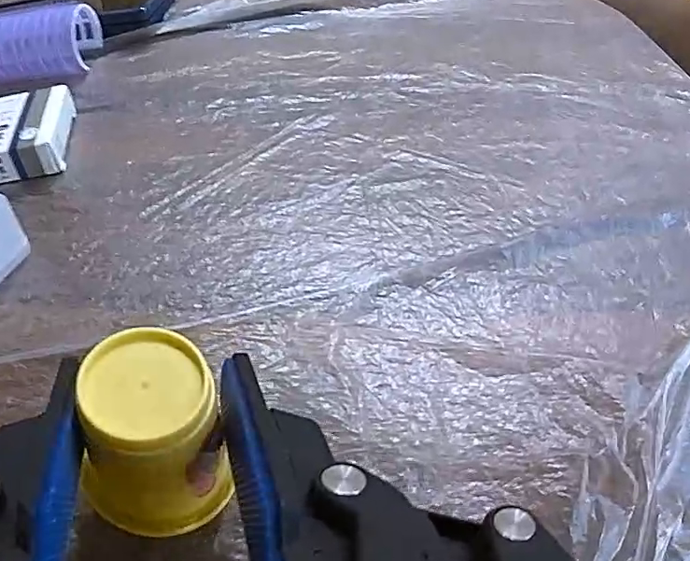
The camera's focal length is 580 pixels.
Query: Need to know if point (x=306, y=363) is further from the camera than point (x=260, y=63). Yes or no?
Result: no
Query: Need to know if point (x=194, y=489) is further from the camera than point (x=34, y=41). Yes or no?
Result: no
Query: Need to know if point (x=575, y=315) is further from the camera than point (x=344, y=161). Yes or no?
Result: no
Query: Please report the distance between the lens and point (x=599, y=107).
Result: around 25.5 centimeters
